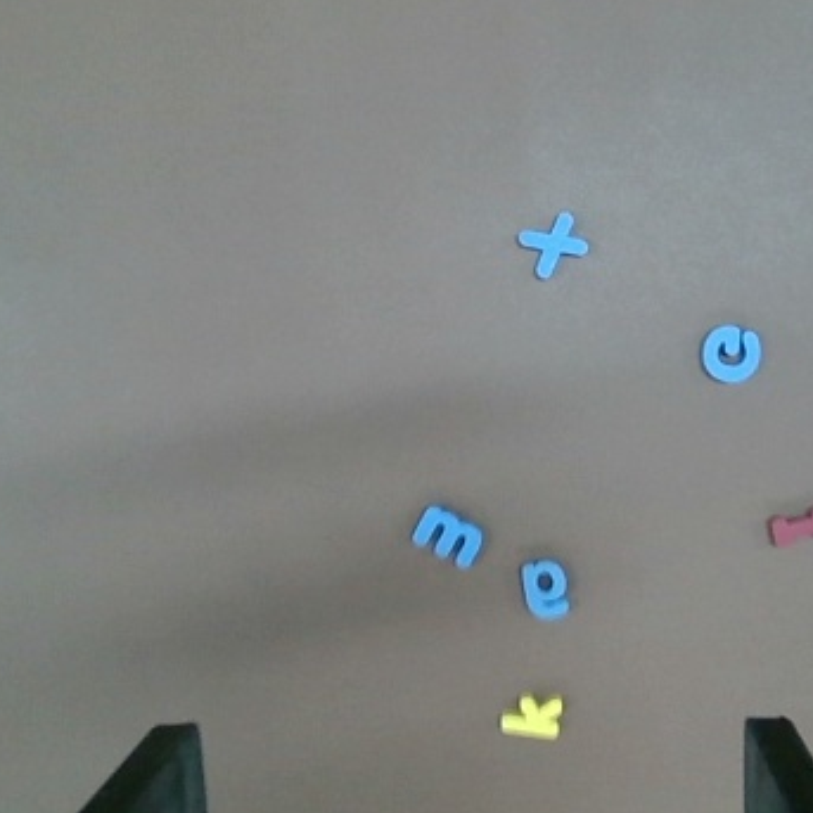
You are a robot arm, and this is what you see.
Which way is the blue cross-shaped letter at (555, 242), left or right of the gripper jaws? Right.
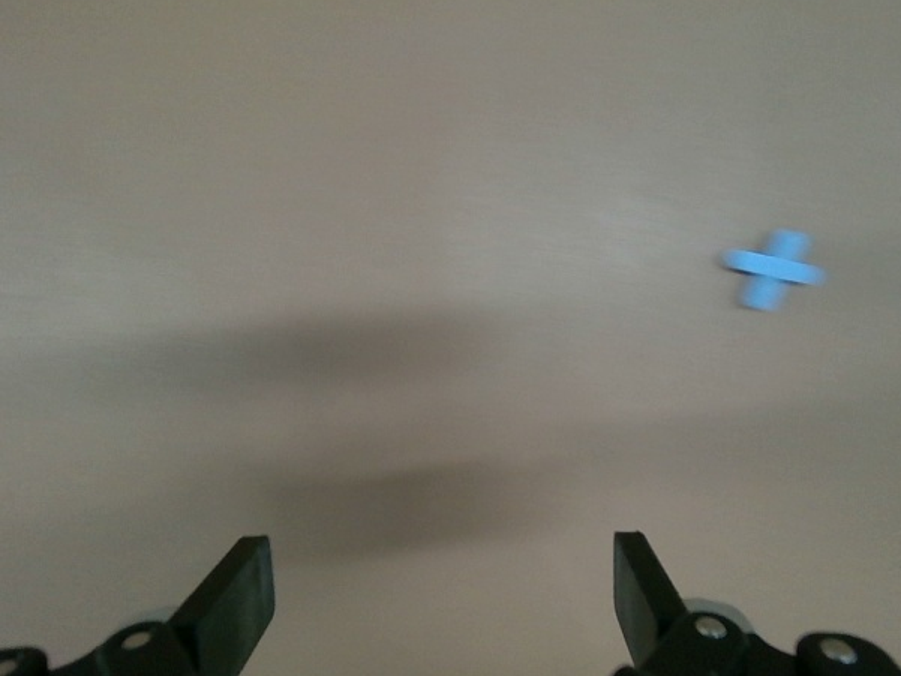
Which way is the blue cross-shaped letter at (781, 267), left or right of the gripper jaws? Right.
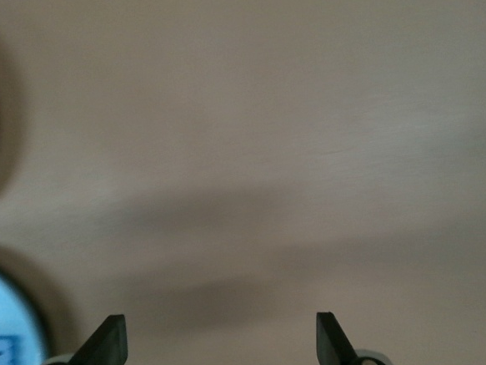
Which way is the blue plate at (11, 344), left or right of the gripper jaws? Left.
